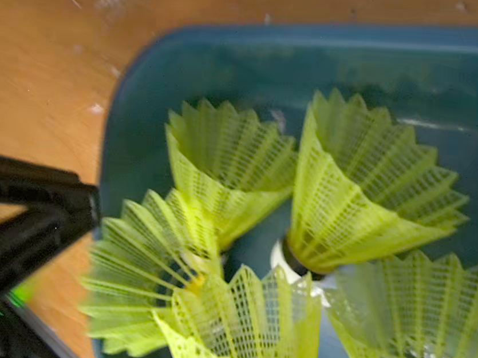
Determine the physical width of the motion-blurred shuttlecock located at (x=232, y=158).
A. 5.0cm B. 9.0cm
A.
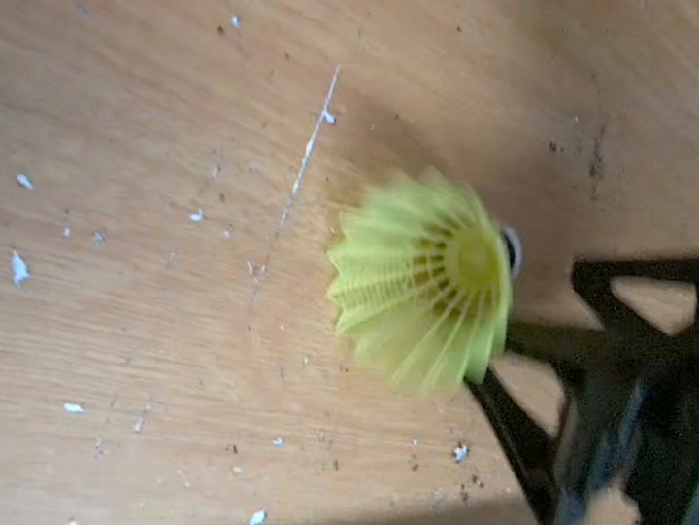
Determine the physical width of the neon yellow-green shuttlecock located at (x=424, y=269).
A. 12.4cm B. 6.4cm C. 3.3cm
B.
